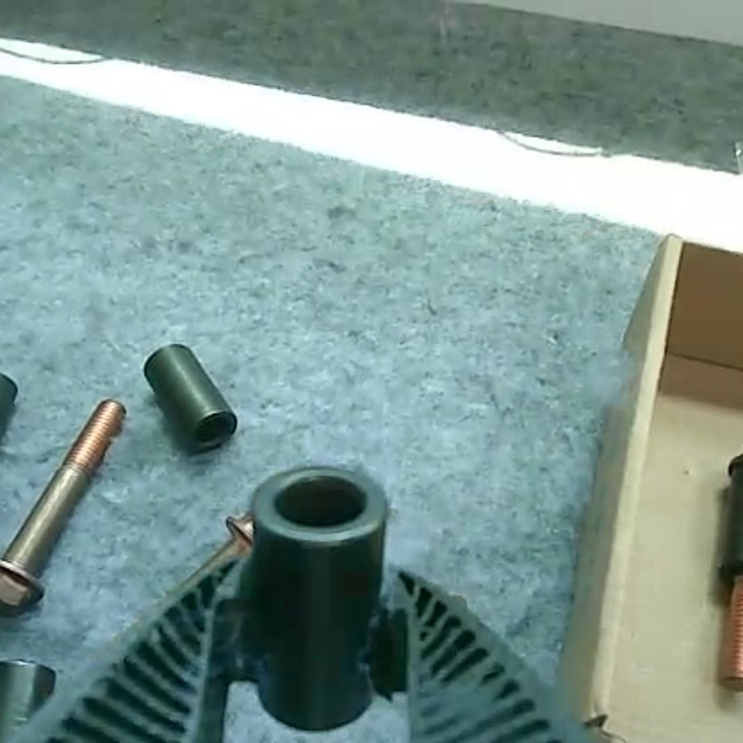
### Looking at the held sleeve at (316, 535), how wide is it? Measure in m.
0.020 metres

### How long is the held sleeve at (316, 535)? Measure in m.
0.039 metres

